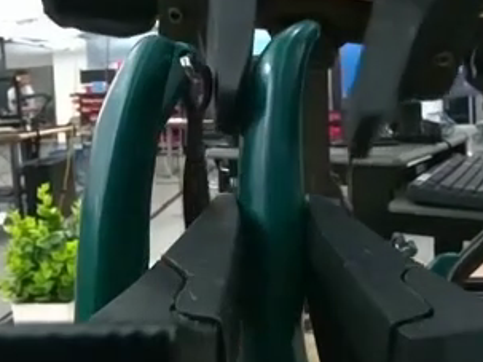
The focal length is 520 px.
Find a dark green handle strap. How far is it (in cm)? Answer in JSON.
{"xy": [147, 88], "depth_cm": 10.3}
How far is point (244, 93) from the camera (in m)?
0.111
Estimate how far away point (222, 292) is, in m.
0.066
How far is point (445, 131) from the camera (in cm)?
115.5
